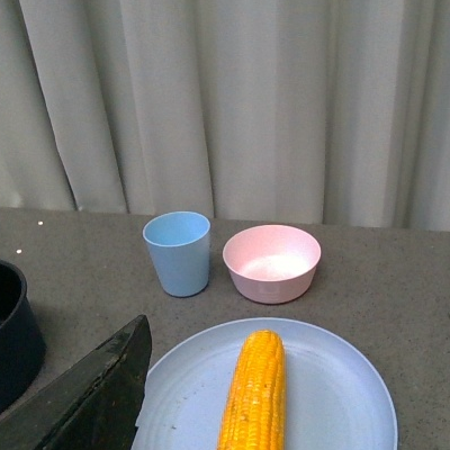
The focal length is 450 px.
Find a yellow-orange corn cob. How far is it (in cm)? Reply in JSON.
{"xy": [250, 412], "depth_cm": 34.5}
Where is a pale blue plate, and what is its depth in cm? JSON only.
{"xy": [351, 402], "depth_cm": 40.5}
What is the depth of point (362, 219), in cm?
71.1
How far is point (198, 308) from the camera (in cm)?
53.4
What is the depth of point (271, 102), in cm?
61.3
